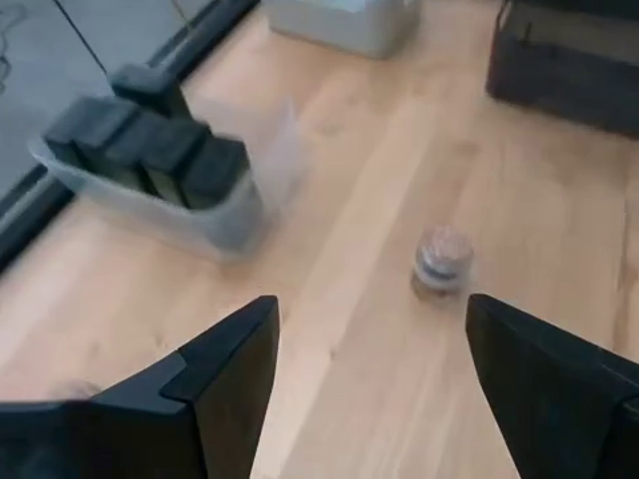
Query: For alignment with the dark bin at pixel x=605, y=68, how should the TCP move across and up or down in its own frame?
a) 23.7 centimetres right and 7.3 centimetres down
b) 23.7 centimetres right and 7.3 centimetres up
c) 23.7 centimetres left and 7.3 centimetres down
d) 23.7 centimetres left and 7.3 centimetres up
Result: b
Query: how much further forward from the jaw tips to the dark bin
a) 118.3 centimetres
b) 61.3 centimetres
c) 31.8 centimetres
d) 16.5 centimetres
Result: c
